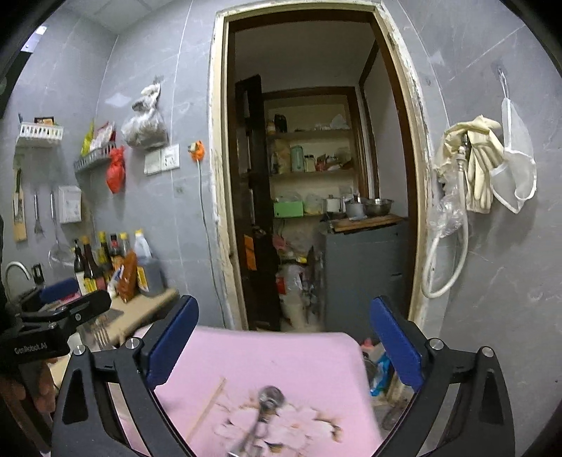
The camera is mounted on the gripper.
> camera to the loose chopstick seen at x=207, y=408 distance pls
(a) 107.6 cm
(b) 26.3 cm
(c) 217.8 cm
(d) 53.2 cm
b
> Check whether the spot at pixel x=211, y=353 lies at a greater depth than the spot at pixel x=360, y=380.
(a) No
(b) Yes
b
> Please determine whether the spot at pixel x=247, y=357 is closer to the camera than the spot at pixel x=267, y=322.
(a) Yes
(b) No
a
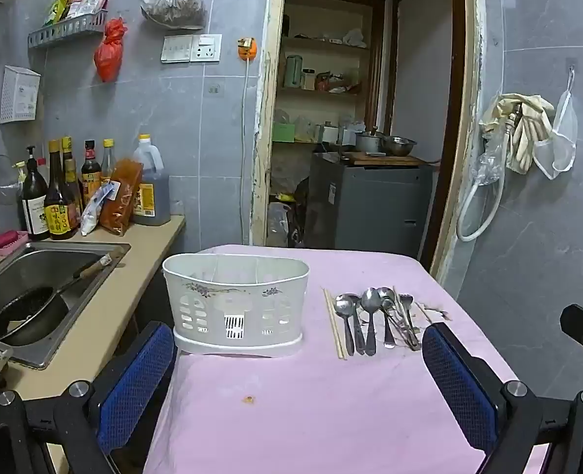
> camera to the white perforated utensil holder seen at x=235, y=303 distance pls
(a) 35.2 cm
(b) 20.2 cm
a
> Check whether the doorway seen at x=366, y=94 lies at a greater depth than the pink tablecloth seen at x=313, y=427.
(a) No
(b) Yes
b
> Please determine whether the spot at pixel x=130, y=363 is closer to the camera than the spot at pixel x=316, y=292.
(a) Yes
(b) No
a
